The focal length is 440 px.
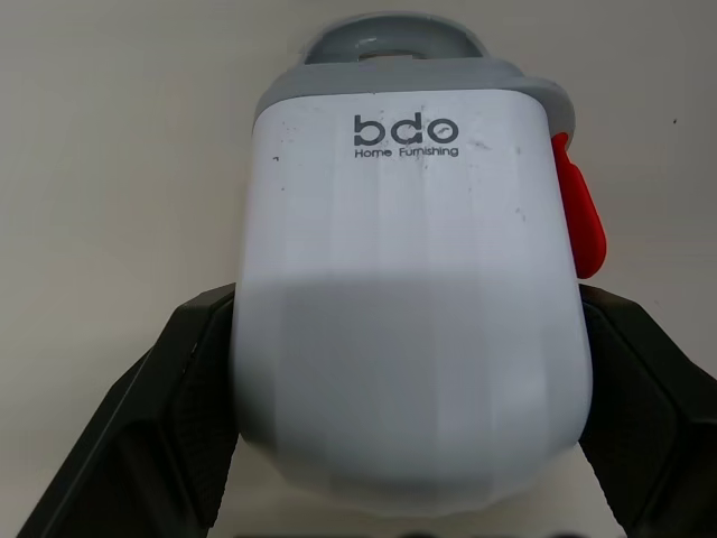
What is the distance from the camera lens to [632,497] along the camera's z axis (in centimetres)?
6.5

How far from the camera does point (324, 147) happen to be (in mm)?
82

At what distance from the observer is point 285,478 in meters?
0.07

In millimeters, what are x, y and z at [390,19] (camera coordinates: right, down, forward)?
(8, -64, 112)

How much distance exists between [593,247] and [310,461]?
0.222 ft

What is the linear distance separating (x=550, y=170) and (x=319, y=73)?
4.9 centimetres

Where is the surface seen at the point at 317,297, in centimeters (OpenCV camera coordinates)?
(-0.7, 0.5, 7.1)

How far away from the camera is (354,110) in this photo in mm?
83

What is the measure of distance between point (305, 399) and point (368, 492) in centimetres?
1.7

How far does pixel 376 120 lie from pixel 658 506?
0.249 ft

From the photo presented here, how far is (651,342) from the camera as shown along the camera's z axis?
2.66 inches

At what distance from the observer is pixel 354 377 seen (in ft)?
0.22

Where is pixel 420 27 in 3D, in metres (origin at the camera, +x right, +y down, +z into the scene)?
(0.016, -0.061, 0.111)

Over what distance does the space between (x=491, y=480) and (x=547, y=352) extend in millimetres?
21

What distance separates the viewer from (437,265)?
7.1 centimetres

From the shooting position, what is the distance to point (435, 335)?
0.222 feet

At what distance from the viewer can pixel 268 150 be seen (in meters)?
0.08
